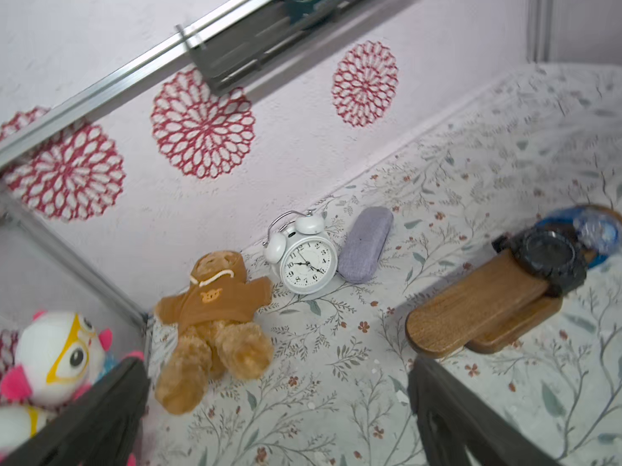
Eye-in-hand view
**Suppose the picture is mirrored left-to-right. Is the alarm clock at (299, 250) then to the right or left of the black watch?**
Right.

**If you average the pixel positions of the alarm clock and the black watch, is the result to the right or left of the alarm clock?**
Right.

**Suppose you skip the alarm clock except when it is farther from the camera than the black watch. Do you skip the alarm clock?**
No.

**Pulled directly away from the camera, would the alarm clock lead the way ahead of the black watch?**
Yes.

